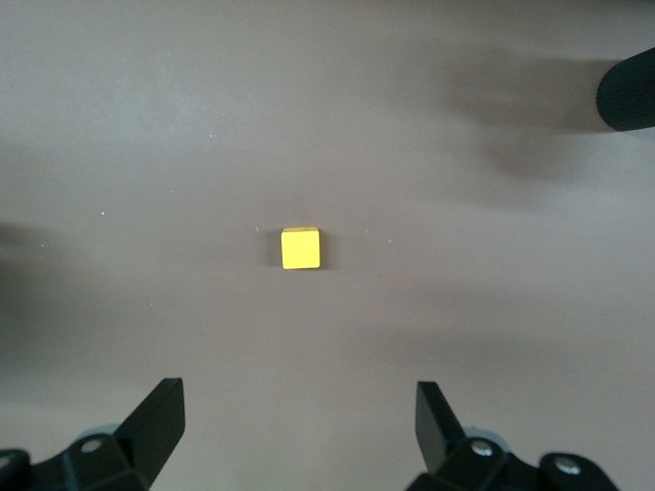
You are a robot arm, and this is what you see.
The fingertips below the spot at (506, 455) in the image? no
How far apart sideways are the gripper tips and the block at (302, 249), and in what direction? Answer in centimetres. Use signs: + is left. +2.2
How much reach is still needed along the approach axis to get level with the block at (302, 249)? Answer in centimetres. 36.5
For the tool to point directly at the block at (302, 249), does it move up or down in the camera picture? up
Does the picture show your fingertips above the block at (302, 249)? no
